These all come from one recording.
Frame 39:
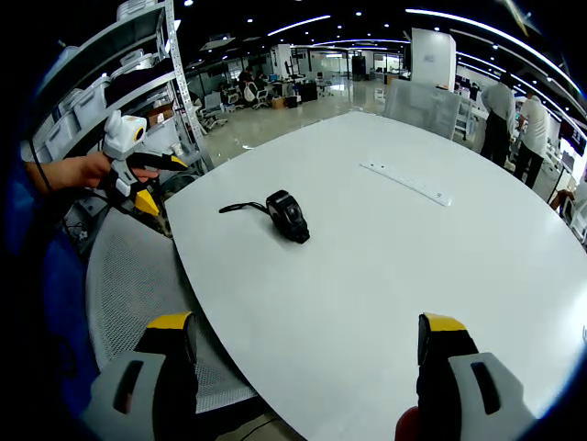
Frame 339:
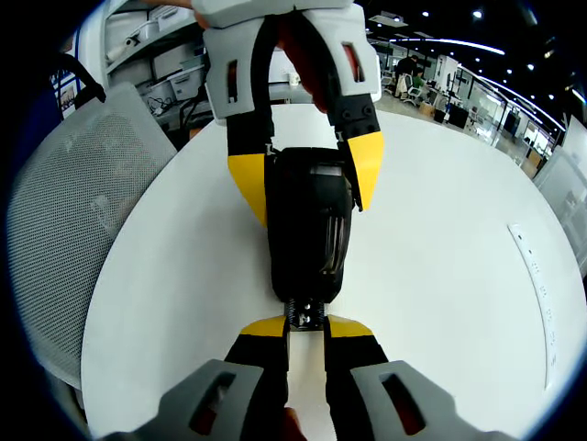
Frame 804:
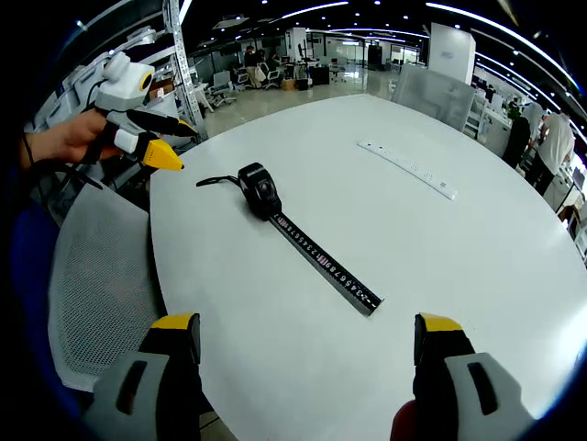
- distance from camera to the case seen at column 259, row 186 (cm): 30.7
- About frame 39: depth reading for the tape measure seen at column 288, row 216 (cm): 36.8
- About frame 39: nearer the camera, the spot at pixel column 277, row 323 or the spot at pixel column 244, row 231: spot at pixel column 277, row 323
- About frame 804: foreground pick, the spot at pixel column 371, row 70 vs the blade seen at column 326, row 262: blade seen at column 326, row 262
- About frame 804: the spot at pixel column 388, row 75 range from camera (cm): 413.5
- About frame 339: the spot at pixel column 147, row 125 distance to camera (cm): 23.7
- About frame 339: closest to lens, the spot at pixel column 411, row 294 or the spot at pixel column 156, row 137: spot at pixel column 411, row 294
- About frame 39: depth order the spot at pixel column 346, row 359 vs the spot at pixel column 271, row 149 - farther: spot at pixel column 271, row 149
